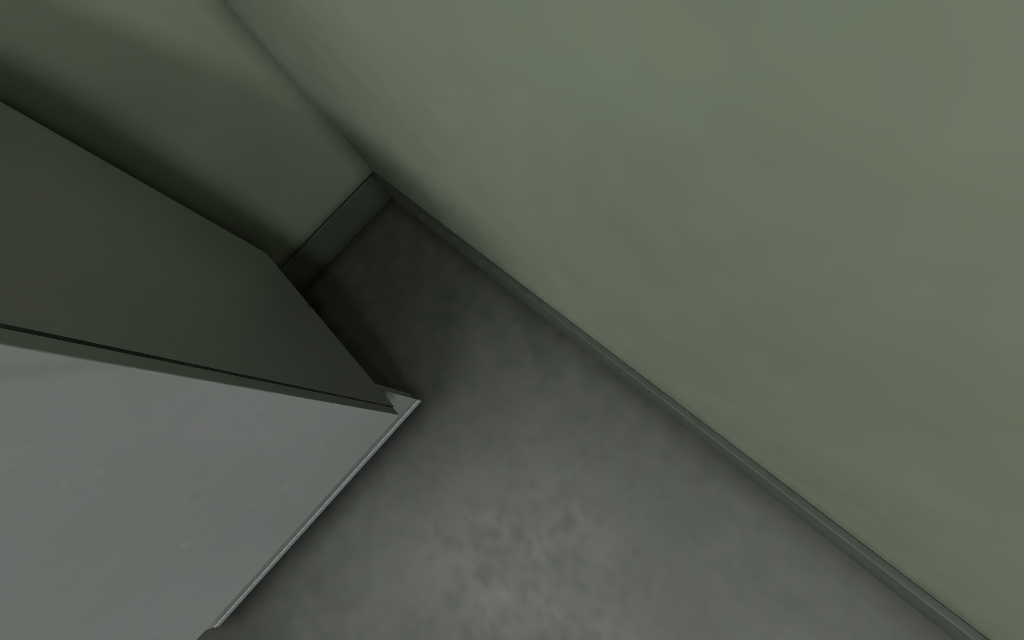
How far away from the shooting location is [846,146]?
4.64 inches

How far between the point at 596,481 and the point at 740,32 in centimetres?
66.2

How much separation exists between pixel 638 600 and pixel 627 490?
158mm

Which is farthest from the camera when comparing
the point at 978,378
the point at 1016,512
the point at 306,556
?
the point at 306,556

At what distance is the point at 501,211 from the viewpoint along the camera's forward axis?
437 millimetres

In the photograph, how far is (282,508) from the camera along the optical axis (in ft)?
1.79

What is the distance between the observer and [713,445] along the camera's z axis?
58.4cm

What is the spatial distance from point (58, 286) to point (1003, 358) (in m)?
0.57

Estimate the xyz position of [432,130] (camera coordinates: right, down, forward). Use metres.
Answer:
(-0.083, -0.197, 0.383)

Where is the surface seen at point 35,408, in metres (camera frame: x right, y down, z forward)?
(-0.331, 0.062, 0.256)

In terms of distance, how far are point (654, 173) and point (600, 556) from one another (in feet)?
2.09

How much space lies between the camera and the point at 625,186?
22.0cm

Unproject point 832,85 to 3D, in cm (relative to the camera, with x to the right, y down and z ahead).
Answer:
(9.4, -6.9, 10.8)

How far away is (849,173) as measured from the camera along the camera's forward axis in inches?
4.87

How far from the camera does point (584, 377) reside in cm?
71.9

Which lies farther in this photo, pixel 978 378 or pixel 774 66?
pixel 978 378

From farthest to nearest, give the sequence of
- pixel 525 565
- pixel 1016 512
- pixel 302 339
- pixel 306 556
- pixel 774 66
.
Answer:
pixel 306 556 > pixel 525 565 > pixel 302 339 > pixel 1016 512 > pixel 774 66

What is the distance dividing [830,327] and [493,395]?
0.62 meters

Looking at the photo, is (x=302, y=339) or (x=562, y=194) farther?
(x=302, y=339)

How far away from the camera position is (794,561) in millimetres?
548

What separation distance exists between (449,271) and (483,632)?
2.317 ft

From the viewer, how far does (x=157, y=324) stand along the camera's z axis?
0.35 metres

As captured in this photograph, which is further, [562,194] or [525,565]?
[525,565]
